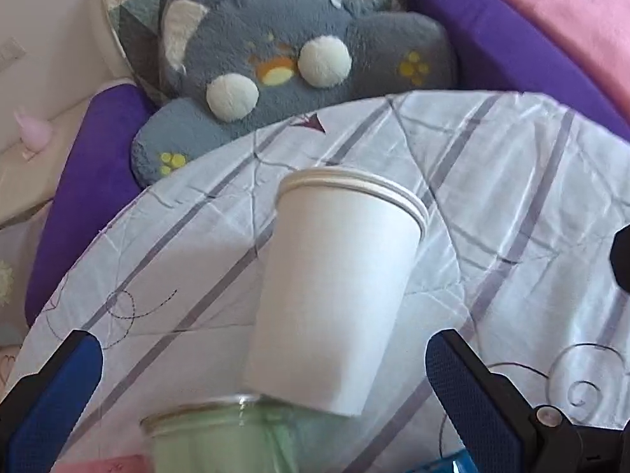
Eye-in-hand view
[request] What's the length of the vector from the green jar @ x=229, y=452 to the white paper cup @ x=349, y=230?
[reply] Around 9.5 centimetres.
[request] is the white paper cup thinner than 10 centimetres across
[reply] yep
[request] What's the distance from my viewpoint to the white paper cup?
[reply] Roughly 15.1 centimetres from the viewpoint.
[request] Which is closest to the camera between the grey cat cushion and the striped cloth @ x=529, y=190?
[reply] That's the striped cloth.
